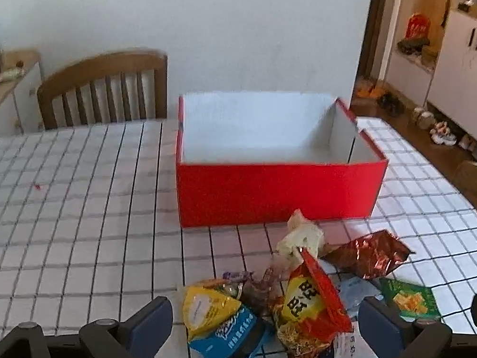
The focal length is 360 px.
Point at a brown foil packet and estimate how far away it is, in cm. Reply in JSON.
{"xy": [367, 254], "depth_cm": 40.2}
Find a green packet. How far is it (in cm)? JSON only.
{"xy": [410, 298], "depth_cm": 38.5}
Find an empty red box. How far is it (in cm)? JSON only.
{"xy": [277, 194], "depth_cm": 45.9}
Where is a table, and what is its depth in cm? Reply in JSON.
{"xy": [72, 217], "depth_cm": 47.3}
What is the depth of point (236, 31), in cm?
119.4
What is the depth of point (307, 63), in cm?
135.6
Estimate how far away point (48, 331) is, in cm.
33.4
